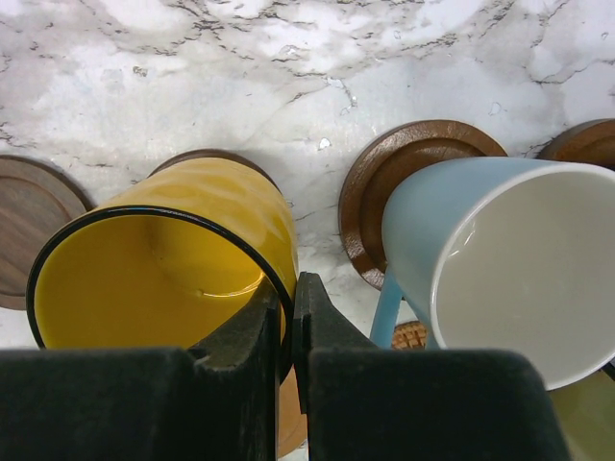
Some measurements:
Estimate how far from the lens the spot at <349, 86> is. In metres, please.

Somewhere near 0.211 metres.

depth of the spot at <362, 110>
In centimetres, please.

Roughly 21.5 centimetres.

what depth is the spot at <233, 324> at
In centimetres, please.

Estimated at 9.2 centimetres.

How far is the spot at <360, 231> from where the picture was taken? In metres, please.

Looks like 0.223 metres.

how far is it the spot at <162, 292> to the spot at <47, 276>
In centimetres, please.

~6.6 centimetres

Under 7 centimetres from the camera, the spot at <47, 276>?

No

